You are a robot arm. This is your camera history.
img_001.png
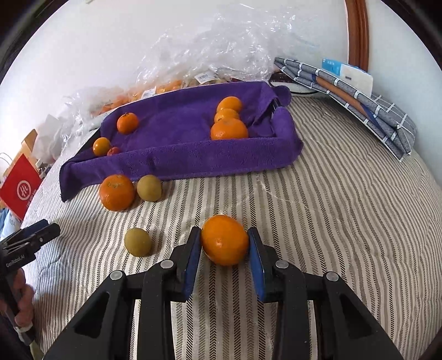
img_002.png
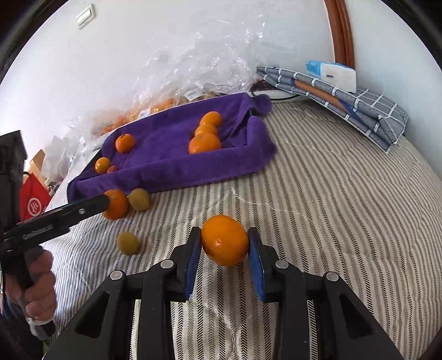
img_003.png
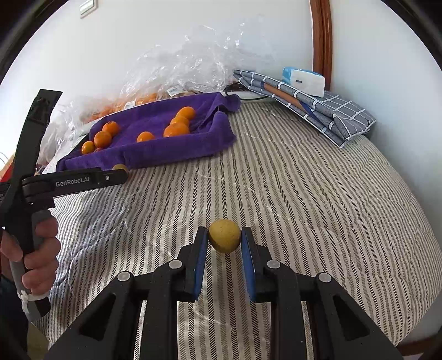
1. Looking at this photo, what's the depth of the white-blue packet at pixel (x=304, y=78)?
11.9 inches
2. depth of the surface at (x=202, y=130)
10.5 inches
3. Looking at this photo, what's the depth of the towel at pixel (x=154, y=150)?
8.3 inches
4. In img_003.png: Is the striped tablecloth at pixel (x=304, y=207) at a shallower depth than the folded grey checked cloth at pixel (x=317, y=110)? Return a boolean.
true
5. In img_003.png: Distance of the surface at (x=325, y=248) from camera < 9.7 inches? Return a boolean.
true
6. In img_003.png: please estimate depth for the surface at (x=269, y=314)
3.8 inches
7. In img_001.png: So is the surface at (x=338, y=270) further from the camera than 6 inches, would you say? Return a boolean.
false
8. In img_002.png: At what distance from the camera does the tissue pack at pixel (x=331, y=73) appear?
9.4 inches
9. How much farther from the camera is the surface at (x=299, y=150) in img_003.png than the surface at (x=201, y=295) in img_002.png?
4.7 inches
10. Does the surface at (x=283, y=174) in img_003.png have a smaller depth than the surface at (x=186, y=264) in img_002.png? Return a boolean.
false
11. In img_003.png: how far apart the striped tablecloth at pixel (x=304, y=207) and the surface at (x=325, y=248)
1.9 inches
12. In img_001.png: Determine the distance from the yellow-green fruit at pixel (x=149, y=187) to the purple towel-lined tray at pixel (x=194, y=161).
1.9 inches
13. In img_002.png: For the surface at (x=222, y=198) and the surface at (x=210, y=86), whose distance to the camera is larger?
the surface at (x=210, y=86)
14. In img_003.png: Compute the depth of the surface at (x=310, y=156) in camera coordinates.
8.4 inches
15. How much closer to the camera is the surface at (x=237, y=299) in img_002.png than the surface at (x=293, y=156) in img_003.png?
4.5 inches
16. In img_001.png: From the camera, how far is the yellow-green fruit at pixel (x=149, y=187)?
5.9 inches
